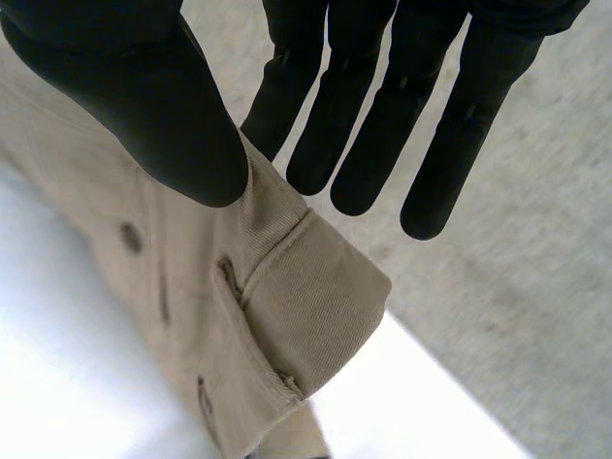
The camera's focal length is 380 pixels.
depth from camera for the spot at pixel [452, 309]
Tell me briefly. Answer: Maybe 60.5 cm.
From the camera's point of view, is the spot at pixel [234, 100] or the spot at pixel [457, 268] farther away? Tell me briefly. Answer: The spot at pixel [234, 100] is the farther one.
i need the depth for the spot at pixel [422, 213]
Tell me briefly. Answer: It's 12.4 cm away.
Is the spot at pixel [476, 204] more distant from the camera than 100 cm? Answer: no
What's the depth of the spot at pixel [515, 378] in this frame? Tell me briefly. Answer: Somewhere near 58.4 cm.
Range to the spot at pixel [213, 47]? Tell me briefly. Answer: I'd estimate 78.9 cm.
Next, the distance between the spot at pixel [452, 309] and the spot at pixel [457, 268]. Tell me briefly. Answer: roughly 6.7 cm
